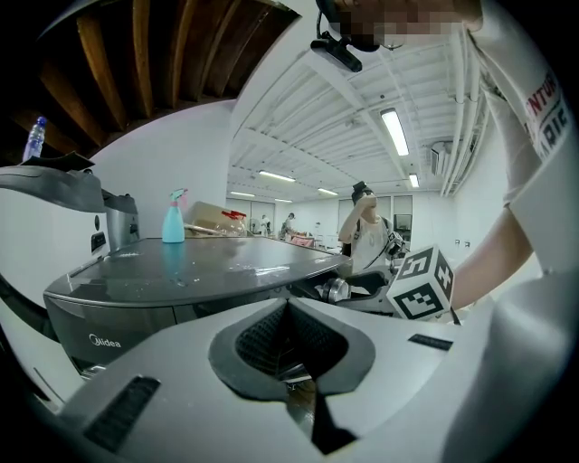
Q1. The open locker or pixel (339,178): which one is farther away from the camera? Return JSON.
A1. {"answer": null}

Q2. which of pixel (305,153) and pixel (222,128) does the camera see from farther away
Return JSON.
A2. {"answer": "pixel (305,153)"}

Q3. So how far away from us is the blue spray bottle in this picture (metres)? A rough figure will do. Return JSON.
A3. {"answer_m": 0.4}

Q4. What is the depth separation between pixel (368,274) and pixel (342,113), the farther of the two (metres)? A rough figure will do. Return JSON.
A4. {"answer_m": 1.4}

